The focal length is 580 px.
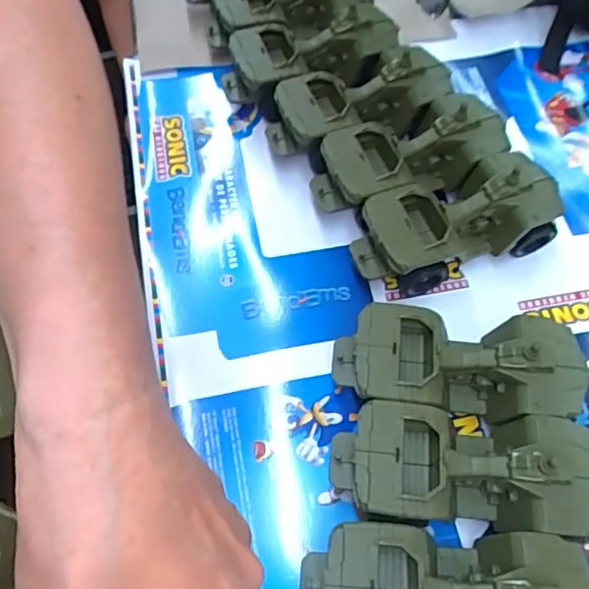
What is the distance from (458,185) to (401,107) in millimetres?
97

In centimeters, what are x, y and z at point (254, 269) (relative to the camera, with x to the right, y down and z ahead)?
(-3.8, -2.4, 55.5)

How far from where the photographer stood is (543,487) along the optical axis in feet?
1.287

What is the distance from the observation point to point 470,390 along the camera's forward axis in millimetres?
472

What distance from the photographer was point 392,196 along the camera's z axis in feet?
1.674

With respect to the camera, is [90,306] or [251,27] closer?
[90,306]

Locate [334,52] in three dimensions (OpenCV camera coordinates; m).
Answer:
(0.041, -0.254, 0.613)

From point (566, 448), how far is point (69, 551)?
358 millimetres

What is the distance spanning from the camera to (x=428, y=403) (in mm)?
430

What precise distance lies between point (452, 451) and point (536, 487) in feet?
0.191

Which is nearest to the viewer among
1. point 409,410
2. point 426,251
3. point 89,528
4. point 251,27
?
point 89,528

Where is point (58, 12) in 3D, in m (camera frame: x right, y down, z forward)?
(-0.081, -0.097, 0.200)

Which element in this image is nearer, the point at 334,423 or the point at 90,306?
the point at 90,306

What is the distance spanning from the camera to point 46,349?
158 millimetres

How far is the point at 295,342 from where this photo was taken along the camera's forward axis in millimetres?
517

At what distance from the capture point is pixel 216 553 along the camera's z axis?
18.0 cm

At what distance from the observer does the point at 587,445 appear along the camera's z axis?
1.345ft

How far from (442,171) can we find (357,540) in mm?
352

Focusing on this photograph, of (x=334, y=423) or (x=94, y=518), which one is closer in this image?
(x=94, y=518)

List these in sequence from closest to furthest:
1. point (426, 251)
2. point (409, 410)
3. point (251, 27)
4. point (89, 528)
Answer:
point (89, 528) → point (409, 410) → point (426, 251) → point (251, 27)

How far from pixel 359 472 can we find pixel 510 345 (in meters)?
0.148

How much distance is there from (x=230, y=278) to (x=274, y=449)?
0.163 meters

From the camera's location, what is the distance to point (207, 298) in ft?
1.764
